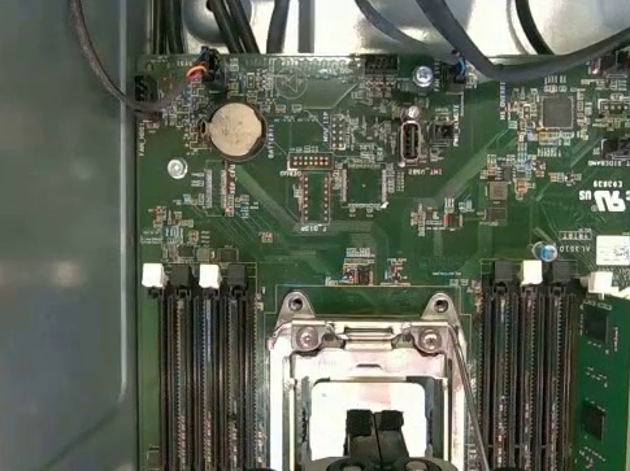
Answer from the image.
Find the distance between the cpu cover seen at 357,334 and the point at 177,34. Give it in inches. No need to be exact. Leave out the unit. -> 6
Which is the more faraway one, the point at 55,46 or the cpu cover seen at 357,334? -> cpu cover seen at 357,334
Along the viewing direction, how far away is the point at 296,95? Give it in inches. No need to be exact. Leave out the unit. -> 8
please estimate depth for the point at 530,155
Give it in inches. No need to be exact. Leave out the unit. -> 8
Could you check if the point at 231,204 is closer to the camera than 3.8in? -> no
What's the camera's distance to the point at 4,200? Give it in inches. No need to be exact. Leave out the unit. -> 5
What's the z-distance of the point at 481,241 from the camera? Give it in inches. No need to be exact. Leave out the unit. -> 8
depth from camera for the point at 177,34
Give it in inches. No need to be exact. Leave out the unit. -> 8
